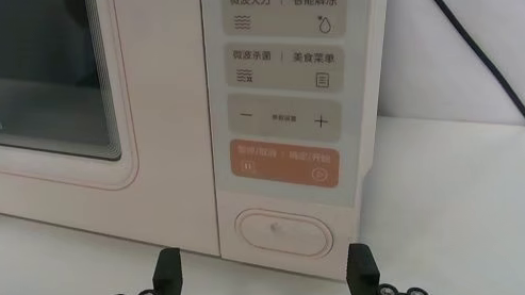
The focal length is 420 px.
- how long the button in real life
(in cm) Digits only.
= 5.8
- How far does the button lie from the point of view of this shot? (in cm) Digits only.
= 24.7
